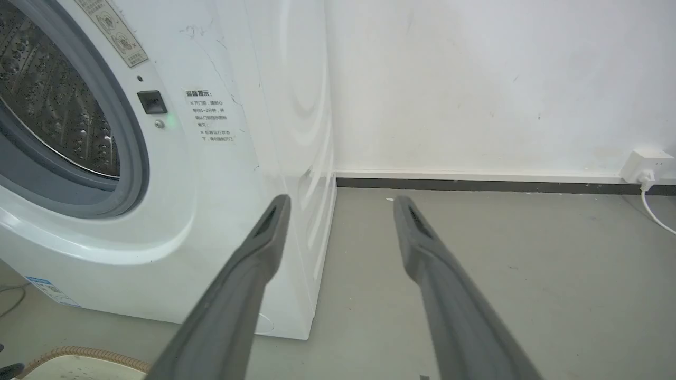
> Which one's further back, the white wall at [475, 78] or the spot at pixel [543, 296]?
The white wall at [475, 78], by depth.
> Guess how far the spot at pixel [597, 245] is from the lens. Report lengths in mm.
Roughly 654 mm.
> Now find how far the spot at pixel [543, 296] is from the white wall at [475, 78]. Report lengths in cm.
About 54.0 cm, straight-line.
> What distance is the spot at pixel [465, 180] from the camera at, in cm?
I'd say 82.3 cm.
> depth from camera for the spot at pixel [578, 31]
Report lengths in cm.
I'd estimate 56.2 cm.
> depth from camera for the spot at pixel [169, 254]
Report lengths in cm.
Close to 36.3 cm.
